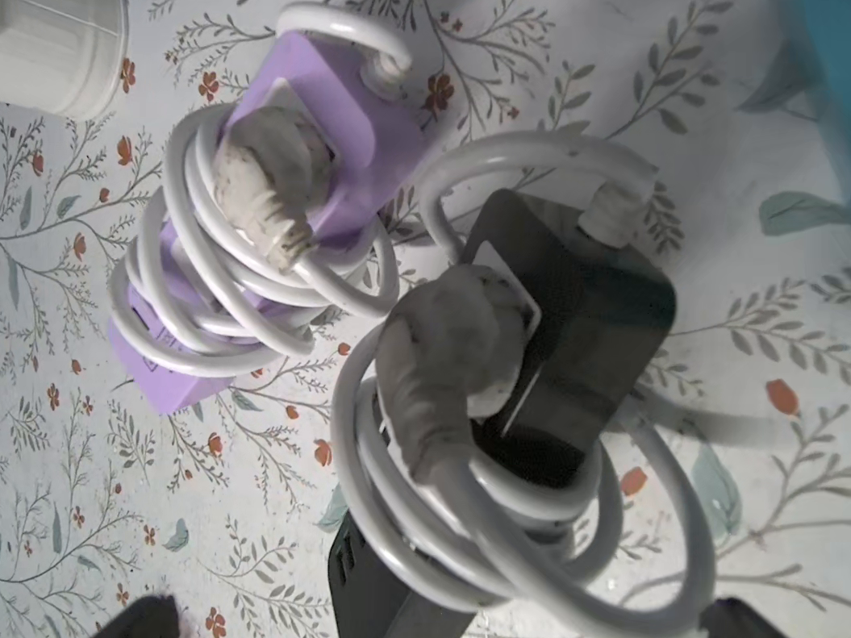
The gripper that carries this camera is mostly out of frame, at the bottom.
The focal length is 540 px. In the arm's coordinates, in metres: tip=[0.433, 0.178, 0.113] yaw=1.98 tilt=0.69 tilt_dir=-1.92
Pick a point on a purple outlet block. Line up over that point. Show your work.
Purple outlet block: at (369, 129)
Where the gripper would land: (603, 481)
Gap right in the image ≈ -0.057 m
Gap up in the image ≈ 0.103 m
Image right, in the arm's axes = (cos(yaw), sin(yaw)) = (cos(1.98), sin(1.98)) = (-0.398, 0.917)
Image up, in the arm's axes = (-sin(yaw), cos(yaw)) = (-0.917, -0.398)
Move = gap right × image right + gap up × image up = -0.057 × (-0.398, 0.917) + 0.103 × (-0.917, -0.398) = (-0.072, -0.093) m
New position = tip + move = (0.433, 0.178) + (-0.072, -0.093) = (0.361, 0.085) m
Distance to move = √((-0.072)² + (-0.093)²) = 0.118 m
Lined up before moving (within 0.02 m)? 0.118 ≥ 0.02, so no
